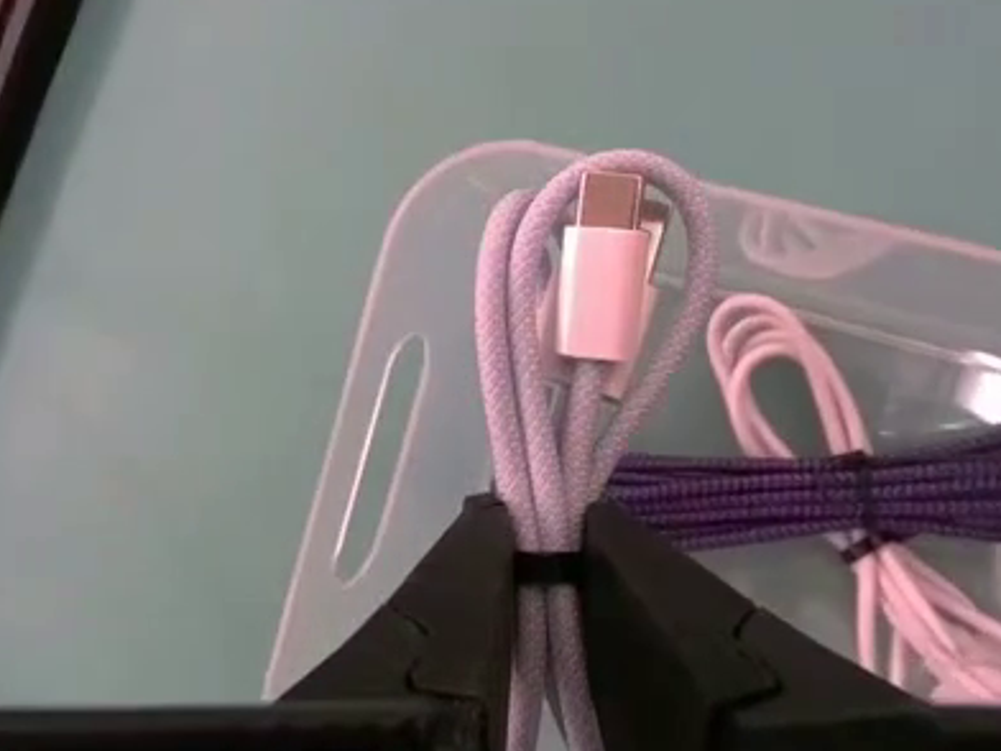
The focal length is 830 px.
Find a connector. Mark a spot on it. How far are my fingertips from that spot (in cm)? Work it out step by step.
Where the fingertips would meet: pixel (549, 536), depth ≈ 11.0 cm
Connector: pixel (609, 246), depth ≈ 10.9 cm
Ahead = object depth − fingertip depth = 10.9 − 11.0 = -0.1 cm
Right of the fingertips ≈ 0.8 cm
Down from the fingertips ≈ -3.8 cm
Total distance = √(ahead² + right² + down²) = √((-0.1)² + 0.8² + (-3.8)²) = 3.9 cm
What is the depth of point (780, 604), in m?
0.21
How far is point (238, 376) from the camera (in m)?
0.27
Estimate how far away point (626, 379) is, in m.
0.11
